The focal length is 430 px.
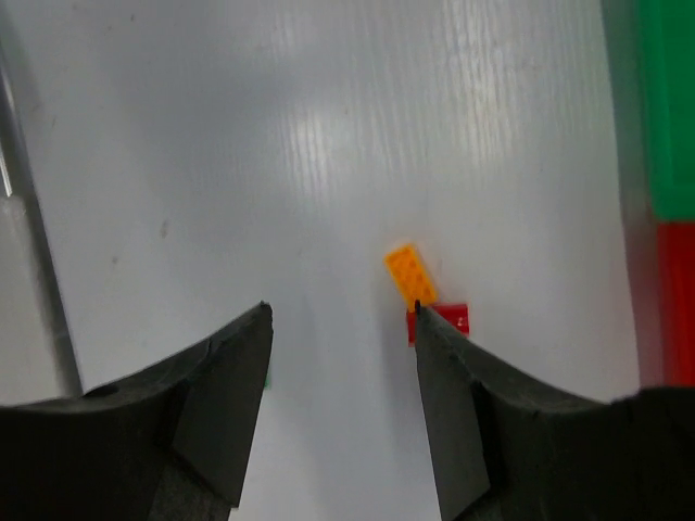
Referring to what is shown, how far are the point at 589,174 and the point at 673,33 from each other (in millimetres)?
64

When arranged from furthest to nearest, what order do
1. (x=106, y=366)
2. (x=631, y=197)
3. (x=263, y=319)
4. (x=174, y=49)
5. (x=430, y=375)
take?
1. (x=106, y=366)
2. (x=174, y=49)
3. (x=631, y=197)
4. (x=263, y=319)
5. (x=430, y=375)

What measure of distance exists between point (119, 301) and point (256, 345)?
183mm

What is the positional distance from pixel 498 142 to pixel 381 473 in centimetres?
19.9

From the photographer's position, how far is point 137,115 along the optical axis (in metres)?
0.24

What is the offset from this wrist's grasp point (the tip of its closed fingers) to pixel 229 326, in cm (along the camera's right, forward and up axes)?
(-2.9, -3.3, 0.0)

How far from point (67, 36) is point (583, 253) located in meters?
0.30

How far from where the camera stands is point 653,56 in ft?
0.55

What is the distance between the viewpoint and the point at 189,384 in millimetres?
78

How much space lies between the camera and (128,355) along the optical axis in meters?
0.27

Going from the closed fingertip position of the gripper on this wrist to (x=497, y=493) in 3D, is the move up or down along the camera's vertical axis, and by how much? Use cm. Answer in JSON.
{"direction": "down", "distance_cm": 1.7}

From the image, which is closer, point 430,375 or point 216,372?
point 216,372

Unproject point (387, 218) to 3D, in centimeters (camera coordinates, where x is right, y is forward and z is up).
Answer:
(1.6, 22.6, 2.1)

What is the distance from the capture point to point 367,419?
248 mm

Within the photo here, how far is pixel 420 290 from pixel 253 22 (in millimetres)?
164

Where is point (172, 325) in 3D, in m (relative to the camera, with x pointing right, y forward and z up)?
(-0.113, 0.261, -0.041)

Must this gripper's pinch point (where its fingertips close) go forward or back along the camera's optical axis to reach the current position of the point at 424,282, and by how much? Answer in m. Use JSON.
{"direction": "forward", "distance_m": 0.069}

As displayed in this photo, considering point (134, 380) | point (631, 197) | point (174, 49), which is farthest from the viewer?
point (174, 49)

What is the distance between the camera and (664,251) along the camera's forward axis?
0.18 metres

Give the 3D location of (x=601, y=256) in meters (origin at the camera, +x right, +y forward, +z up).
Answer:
(0.121, 0.210, 0.001)

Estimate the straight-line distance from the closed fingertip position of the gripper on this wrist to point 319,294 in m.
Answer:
0.09

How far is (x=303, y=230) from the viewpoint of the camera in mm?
235

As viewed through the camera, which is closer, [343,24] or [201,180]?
[343,24]

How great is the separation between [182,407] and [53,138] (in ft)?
0.84

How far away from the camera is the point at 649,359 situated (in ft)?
0.70

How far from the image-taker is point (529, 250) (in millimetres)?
216

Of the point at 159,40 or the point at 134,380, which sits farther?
the point at 159,40
